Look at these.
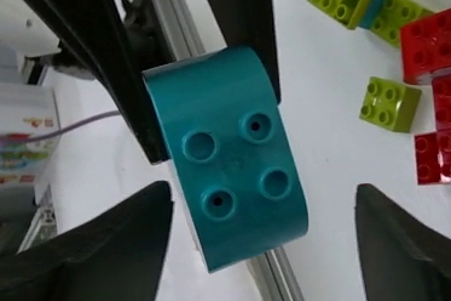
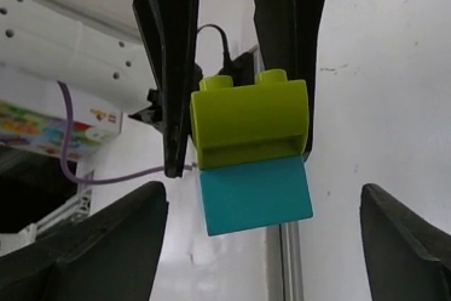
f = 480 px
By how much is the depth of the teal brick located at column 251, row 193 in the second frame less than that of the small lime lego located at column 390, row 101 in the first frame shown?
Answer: 17.3 centimetres
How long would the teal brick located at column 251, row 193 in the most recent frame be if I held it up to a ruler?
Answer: 3.3 centimetres
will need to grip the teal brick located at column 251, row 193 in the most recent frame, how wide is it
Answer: 1.9 centimetres
